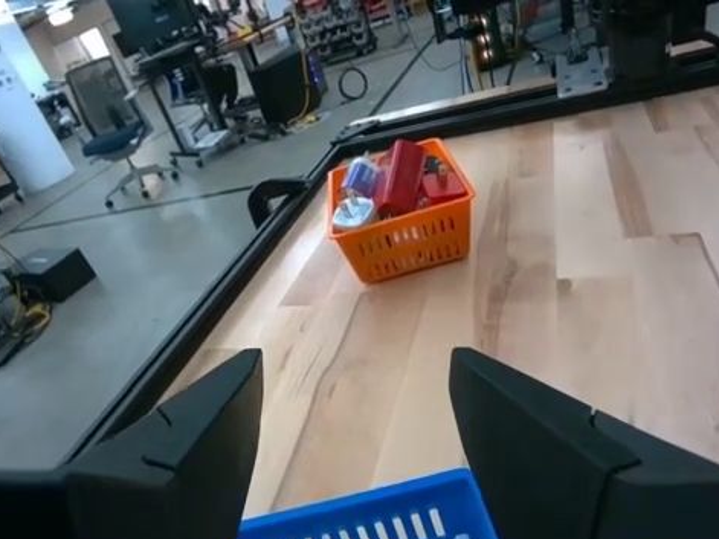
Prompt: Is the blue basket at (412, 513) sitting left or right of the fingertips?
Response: Right

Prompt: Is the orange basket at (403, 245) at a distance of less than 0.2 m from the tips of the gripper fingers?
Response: No

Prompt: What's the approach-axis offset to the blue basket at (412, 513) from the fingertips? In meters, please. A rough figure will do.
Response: 0.05 m

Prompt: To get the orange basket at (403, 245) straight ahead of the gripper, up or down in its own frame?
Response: Down

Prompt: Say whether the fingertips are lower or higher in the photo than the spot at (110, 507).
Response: Higher

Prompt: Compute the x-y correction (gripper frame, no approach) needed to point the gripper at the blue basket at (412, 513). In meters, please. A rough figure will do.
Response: Right: 0.03 m; down: 0.09 m

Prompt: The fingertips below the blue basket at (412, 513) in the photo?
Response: No

